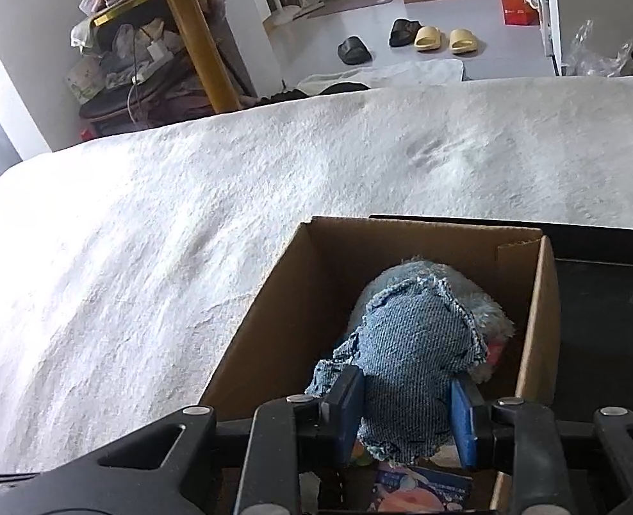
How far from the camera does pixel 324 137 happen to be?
0.562 meters

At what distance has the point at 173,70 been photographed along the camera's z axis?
1.248 meters

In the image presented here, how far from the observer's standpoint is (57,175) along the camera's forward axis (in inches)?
32.63

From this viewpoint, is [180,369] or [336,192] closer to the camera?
[180,369]

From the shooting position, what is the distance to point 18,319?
530mm

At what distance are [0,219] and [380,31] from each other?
1.794m

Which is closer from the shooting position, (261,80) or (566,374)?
(566,374)

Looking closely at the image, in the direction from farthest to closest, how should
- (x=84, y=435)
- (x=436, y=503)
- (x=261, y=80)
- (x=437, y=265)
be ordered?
(x=261, y=80)
(x=84, y=435)
(x=437, y=265)
(x=436, y=503)

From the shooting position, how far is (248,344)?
238mm

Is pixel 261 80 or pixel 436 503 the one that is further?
pixel 261 80

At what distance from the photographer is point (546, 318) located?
0.195m

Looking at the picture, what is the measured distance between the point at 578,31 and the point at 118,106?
4.353 ft

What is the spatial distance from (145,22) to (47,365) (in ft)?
4.138

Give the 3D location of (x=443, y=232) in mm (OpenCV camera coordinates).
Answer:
(66, -13, 244)

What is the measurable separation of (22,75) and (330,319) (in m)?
1.419

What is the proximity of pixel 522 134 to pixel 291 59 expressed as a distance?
184.2cm

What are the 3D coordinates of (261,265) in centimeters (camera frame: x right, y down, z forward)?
(-5.0, 0.7, 42.8)

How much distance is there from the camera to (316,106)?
0.621 metres

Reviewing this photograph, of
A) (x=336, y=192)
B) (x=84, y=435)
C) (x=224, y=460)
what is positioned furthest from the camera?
(x=336, y=192)

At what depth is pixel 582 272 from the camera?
0.287 metres

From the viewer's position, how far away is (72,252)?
591 mm

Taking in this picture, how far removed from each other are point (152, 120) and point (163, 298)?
0.973m

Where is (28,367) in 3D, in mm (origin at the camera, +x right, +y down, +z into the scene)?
(-326, 116, 449)
